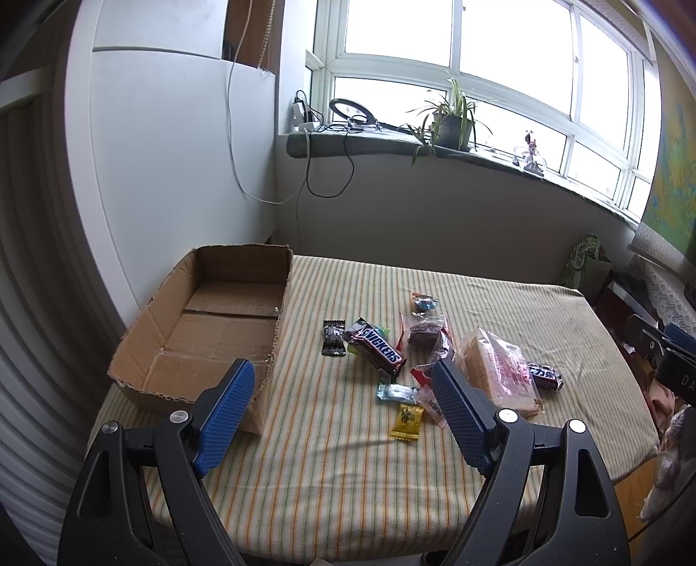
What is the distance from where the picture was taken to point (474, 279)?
1.498 ft

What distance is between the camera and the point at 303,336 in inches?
13.01

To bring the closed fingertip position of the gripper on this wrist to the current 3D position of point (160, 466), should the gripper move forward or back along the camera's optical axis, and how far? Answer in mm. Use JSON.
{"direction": "back", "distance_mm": 83}

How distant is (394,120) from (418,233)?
0.837 m

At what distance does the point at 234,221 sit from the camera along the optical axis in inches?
22.47

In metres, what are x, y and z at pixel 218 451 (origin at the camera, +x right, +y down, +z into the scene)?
(-0.041, 0.054, 0.070)

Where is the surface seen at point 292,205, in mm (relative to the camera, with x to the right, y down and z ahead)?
(-159, -266, 812)

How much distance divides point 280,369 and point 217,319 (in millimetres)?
121

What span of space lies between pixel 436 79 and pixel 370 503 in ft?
5.413

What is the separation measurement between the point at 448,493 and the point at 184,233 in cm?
50.6

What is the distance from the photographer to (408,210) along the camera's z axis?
0.778 meters

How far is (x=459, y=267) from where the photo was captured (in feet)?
2.828

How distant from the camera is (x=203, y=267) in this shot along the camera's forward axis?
0.390 metres

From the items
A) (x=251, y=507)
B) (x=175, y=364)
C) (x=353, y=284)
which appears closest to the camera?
(x=251, y=507)

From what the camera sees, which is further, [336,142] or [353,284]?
[336,142]

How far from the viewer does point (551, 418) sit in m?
0.223

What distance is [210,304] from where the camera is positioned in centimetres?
35.5

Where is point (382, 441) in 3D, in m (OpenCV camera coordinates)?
(0.037, 0.144, 0.221)

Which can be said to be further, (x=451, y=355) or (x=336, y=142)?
(x=336, y=142)

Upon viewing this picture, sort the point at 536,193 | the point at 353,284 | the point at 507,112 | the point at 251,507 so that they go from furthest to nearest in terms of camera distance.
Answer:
the point at 507,112, the point at 536,193, the point at 353,284, the point at 251,507

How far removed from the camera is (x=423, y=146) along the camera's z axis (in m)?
0.654

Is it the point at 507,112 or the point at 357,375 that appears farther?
the point at 507,112

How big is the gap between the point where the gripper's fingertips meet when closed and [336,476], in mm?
141

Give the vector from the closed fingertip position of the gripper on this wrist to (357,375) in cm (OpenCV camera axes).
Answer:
(1.7, 6.1, 15.4)

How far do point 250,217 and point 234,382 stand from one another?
0.639 meters

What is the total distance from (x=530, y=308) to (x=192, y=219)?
626mm

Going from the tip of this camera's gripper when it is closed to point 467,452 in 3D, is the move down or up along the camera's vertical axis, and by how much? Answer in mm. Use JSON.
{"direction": "down", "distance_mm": 19}
